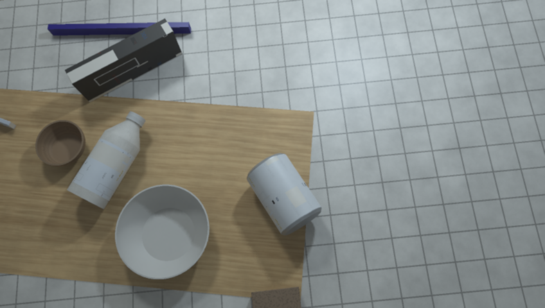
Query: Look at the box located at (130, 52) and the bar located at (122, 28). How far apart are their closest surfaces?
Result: 0.6 in
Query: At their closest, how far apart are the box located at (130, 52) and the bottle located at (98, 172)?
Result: 2.9 in
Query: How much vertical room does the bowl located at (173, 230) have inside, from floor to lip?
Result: 1.5 in
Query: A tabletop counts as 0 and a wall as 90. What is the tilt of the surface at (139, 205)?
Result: 54°
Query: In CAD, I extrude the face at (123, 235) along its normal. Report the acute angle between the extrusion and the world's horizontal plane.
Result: 31°
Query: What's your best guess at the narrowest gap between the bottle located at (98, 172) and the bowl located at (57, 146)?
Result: 0.8 in
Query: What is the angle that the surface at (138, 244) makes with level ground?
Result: 40°
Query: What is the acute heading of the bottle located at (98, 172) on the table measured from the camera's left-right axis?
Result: 63°
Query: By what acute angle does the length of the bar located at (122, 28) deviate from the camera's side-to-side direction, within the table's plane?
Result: 0°
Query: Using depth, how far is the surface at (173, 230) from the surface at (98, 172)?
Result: 5.8 in
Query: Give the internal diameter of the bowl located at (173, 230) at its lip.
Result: 5.5 in
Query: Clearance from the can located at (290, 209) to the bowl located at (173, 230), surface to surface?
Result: 3.1 in
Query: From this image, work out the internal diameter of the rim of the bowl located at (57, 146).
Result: 2.9 in
